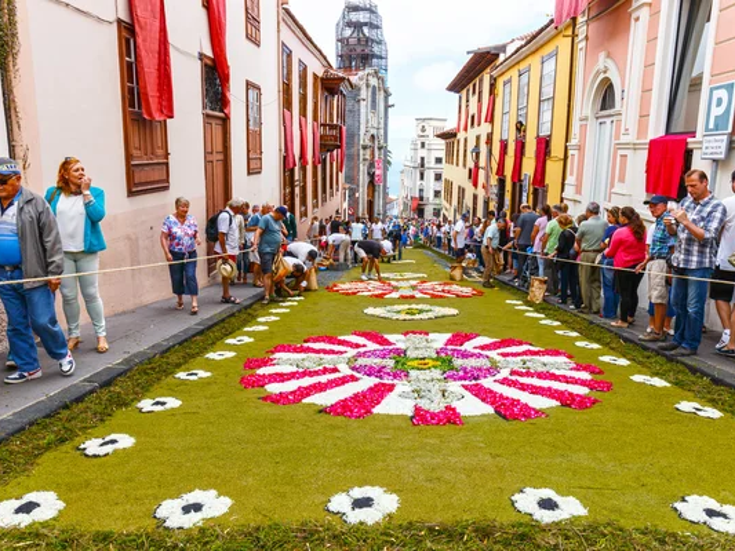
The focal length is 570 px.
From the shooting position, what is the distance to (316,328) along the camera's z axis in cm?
734

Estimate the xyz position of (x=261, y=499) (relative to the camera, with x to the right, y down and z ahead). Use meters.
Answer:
(-0.57, 1.21, 3.07)

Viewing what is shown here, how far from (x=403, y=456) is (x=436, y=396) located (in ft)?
3.96

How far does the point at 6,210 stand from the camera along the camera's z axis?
455 cm

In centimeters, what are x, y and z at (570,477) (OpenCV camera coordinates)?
(119, 119, 329)

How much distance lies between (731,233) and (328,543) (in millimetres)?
5138

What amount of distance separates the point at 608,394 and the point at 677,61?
6.61 metres

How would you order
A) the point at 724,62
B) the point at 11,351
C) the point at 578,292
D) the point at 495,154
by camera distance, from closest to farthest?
the point at 11,351 < the point at 724,62 < the point at 578,292 < the point at 495,154

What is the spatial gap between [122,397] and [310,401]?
5.02ft

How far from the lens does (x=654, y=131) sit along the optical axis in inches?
358

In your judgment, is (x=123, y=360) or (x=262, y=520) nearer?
(x=262, y=520)

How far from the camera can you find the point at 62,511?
296 centimetres

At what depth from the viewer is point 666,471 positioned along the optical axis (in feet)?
11.0

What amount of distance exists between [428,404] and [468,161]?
28625 mm

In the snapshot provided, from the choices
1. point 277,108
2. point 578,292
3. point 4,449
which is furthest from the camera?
point 277,108

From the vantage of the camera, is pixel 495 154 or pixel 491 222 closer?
pixel 491 222

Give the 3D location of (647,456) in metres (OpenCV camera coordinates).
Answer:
(1.79, 1.16, 3.56)

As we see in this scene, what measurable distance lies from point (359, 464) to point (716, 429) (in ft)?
8.65

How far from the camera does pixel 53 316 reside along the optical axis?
4758 mm

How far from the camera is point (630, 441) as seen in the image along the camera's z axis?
12.4 ft

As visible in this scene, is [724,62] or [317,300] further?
[317,300]

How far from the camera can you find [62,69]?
21.1ft

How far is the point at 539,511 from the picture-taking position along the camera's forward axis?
2.91m
